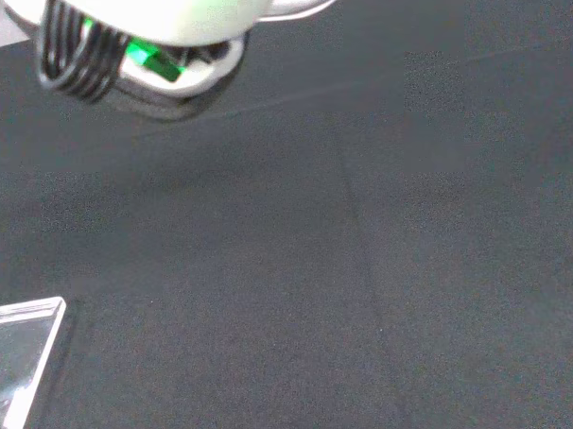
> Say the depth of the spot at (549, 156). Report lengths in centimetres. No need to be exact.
38cm
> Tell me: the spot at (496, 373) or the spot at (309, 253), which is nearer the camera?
the spot at (496, 373)
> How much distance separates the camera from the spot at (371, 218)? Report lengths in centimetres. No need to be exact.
36cm
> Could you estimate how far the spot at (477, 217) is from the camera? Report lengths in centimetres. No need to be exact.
35cm
